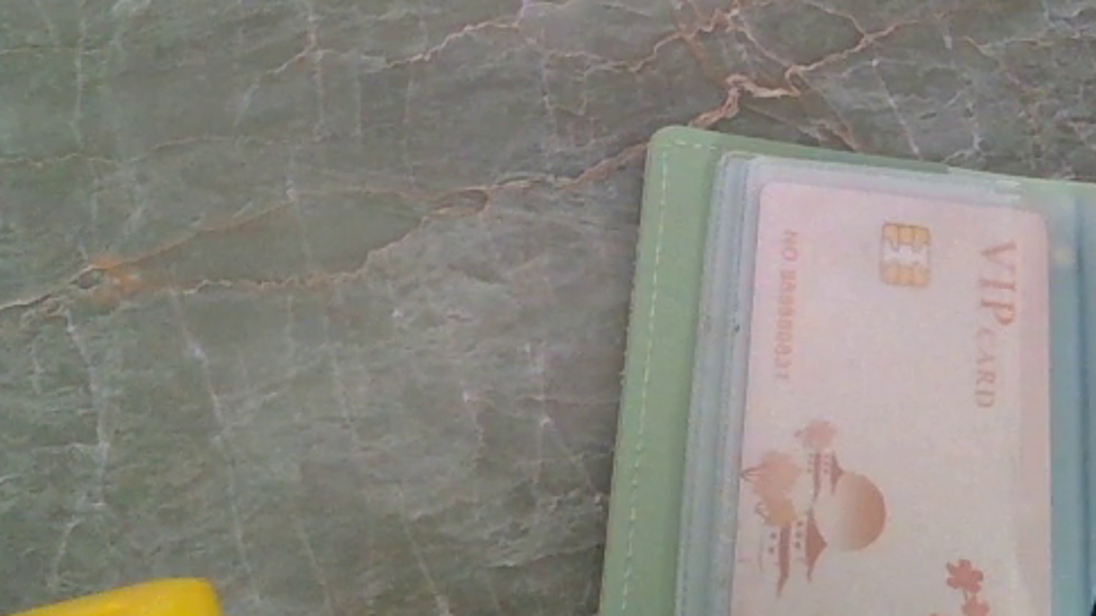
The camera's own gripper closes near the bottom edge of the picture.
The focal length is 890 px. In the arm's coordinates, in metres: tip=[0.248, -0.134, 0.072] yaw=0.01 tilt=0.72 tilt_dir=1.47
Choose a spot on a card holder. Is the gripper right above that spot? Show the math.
Card holder: pixel (637, 409)
Spot straight below the gripper: (629, 570)
Gap right in the image ≈ 0.002 m
Gap up in the image ≈ 0.027 m
Image right, in the arm's axes = (cos(yaw), sin(yaw)) = (cos(0.01), sin(0.01)) = (1.000, 0.010)
Image up, in the arm's axes = (-sin(yaw), cos(yaw)) = (-0.010, 1.000)
Move = gap right · image right + gap up · image up = 0.002 · (1.000, 0.010) + 0.027 · (-0.010, 1.000) = (0.002, 0.027) m
Goal = tip + move = (0.248, -0.134) + (0.002, 0.027) = (0.250, -0.107) m
Length of the move = √(0.002² + 0.027²) = 0.027 m
Lined up (within 0.02 m)? 0.027 ≥ 0.02, so no
